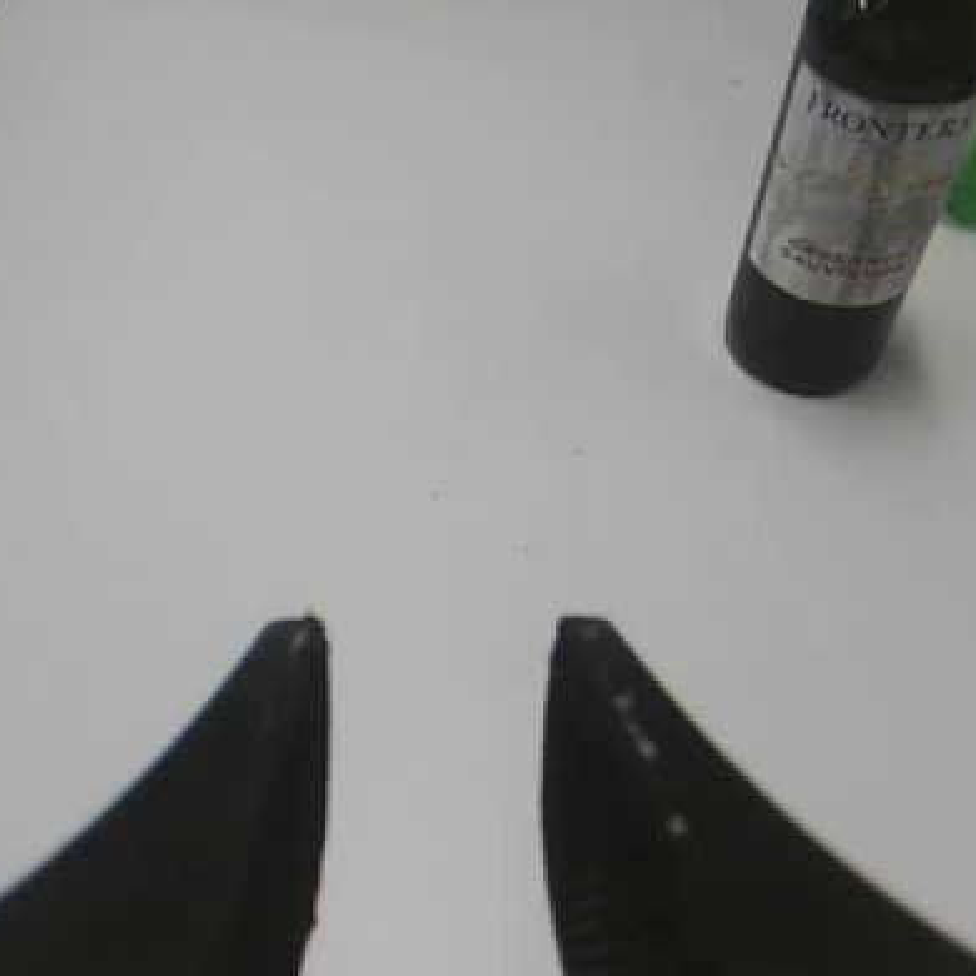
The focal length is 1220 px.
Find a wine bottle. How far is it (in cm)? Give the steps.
Location: (904, 26)
Endpoints: (794, 64), (973, 129)
Apparent size = √((973 - 794)² + (129 - 64)²) = 190 px
Actual size ≈ 5.6 cm
Depth = focal length · actual size / apparent size = 1220 · 5.6 / 190 = 36.0 cm
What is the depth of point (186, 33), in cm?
64.0
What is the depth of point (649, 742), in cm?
9.2
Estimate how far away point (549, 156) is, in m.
0.565
